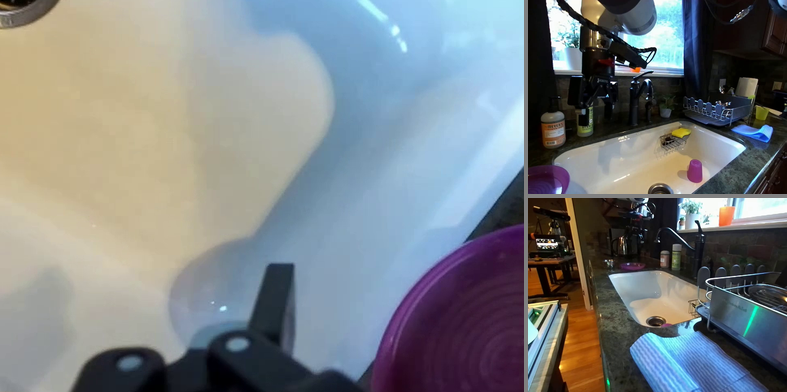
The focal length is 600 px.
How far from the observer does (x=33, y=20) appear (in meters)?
0.515

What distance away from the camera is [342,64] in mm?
521

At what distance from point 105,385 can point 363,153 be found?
444 millimetres

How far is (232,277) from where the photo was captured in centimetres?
55.7

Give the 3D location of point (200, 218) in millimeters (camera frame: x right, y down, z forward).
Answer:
(-54, 20, 549)

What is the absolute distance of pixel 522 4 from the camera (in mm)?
347

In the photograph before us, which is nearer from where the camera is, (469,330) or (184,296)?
(469,330)

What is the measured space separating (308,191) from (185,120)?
124 millimetres

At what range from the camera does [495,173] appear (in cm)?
35.3

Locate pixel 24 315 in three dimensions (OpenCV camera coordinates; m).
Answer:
(-0.189, 0.097, 0.507)

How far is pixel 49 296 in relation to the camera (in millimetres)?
529

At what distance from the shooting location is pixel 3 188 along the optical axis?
53.9cm

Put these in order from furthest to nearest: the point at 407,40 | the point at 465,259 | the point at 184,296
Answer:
1. the point at 184,296
2. the point at 407,40
3. the point at 465,259

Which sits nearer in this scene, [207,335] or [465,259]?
[465,259]

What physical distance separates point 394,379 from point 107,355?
0.901ft

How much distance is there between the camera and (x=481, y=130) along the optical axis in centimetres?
37.7

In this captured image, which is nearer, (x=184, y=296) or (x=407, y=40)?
(x=407, y=40)

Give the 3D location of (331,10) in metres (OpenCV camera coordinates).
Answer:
(0.060, -0.158, 0.511)

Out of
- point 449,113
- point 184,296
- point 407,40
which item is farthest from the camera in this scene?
point 184,296

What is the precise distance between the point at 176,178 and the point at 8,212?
14.2 centimetres

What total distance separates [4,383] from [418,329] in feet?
0.812

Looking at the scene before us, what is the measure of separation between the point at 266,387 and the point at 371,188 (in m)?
0.415

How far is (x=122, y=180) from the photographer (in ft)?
1.774
